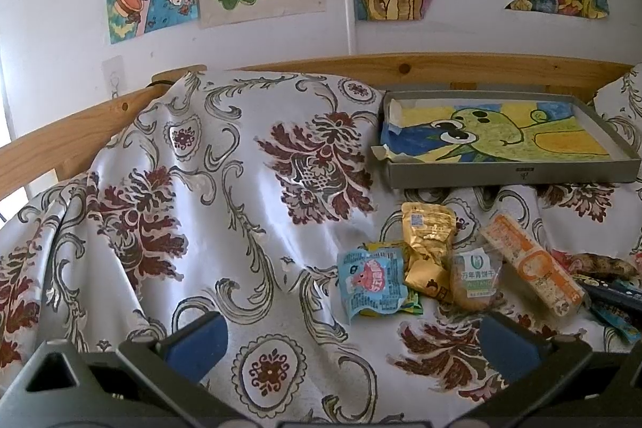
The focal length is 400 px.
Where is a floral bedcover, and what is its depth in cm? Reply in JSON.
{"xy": [223, 191], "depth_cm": 42.4}
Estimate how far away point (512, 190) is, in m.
0.460
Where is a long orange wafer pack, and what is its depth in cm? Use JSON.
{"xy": [532, 263], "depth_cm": 35.1}
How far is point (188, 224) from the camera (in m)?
0.382
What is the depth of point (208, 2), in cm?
67.6
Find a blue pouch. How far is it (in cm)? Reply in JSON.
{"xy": [371, 285], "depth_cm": 36.6}
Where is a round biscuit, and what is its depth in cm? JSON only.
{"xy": [474, 287], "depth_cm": 35.3}
